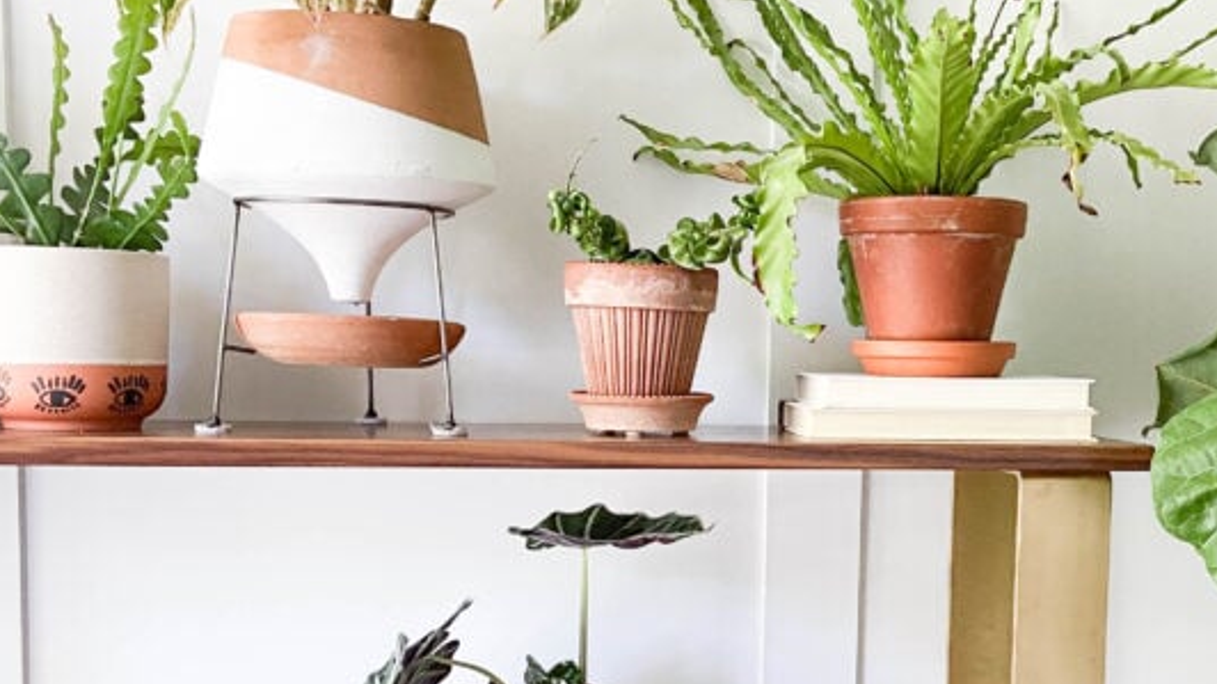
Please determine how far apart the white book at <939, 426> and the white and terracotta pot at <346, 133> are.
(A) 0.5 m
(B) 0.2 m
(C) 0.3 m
A
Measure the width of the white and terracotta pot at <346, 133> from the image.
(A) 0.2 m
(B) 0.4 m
A
